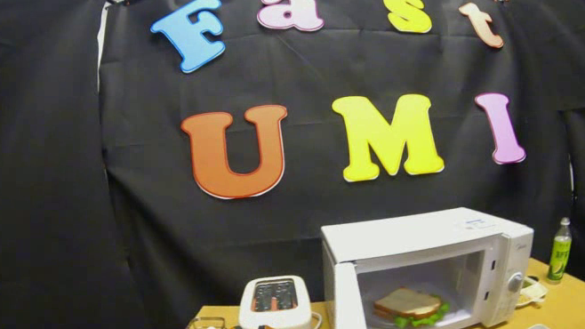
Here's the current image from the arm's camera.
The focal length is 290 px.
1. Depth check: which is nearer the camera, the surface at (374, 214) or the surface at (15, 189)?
the surface at (15, 189)
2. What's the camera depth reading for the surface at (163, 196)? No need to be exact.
about 72 cm
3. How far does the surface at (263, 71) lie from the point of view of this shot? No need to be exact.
about 83 cm
